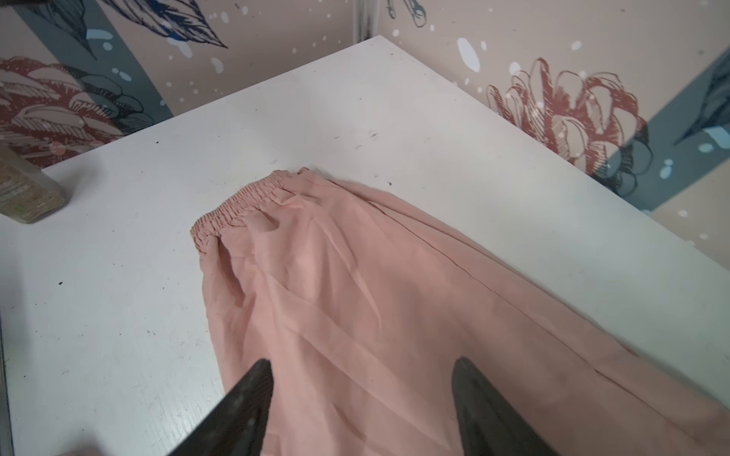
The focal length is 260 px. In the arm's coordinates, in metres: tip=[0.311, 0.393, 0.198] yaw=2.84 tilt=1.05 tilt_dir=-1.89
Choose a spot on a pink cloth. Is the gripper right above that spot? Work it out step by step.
Pink cloth: at (346, 288)
Going straight down, the gripper lands at: (357, 388)
Gap right in the picture ~ -0.012 m
Gap up in the picture ~ 0.080 m
Picture right, in the arm's axes = (cos(yaw), sin(yaw)) = (cos(2.84), sin(2.84)) = (-0.955, 0.297)
Picture up, in the arm's axes = (-sin(yaw), cos(yaw)) = (-0.297, -0.955)
Move = gap right * picture right + gap up * picture up = -0.012 * (-0.955, 0.297) + 0.080 * (-0.297, -0.955) = (-0.012, -0.080) m
New position = tip + move = (0.311, 0.393) + (-0.012, -0.080) = (0.299, 0.313) m
Distance to move = sqrt((-0.012)**2 + (-0.080)**2) = 0.081 m
Lined up (within 0.02 m)? 0.081 >= 0.02, so no
